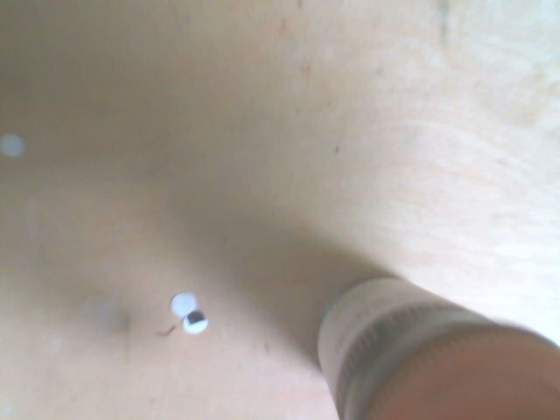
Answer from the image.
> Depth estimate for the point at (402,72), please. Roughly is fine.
In this image, the depth of the point at (402,72) is roughly 20 centimetres.
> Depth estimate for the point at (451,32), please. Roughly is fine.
In this image, the depth of the point at (451,32) is roughly 20 centimetres.
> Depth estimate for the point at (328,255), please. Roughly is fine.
In this image, the depth of the point at (328,255) is roughly 20 centimetres.
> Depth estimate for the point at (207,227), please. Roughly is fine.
In this image, the depth of the point at (207,227) is roughly 20 centimetres.
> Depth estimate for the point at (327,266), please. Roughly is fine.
In this image, the depth of the point at (327,266) is roughly 20 centimetres.
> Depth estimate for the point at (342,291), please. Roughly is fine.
In this image, the depth of the point at (342,291) is roughly 20 centimetres.
